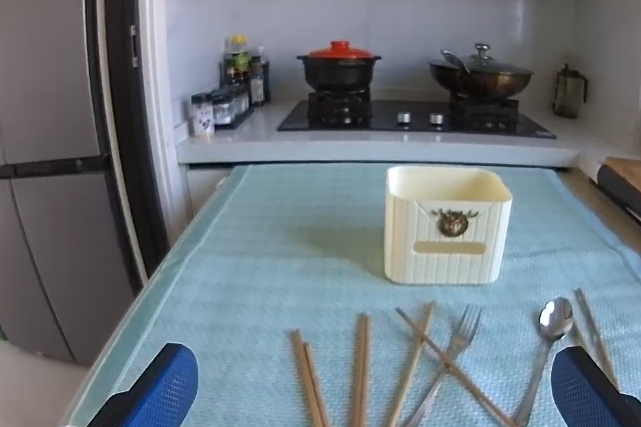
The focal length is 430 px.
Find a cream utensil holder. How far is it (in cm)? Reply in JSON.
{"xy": [445, 221], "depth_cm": 51.8}
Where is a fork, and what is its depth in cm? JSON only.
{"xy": [464, 329], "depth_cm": 47.5}
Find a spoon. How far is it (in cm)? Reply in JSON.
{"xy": [556, 317], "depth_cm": 47.1}
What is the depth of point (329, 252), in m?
0.637
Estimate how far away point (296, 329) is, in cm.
48.1
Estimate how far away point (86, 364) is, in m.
1.236
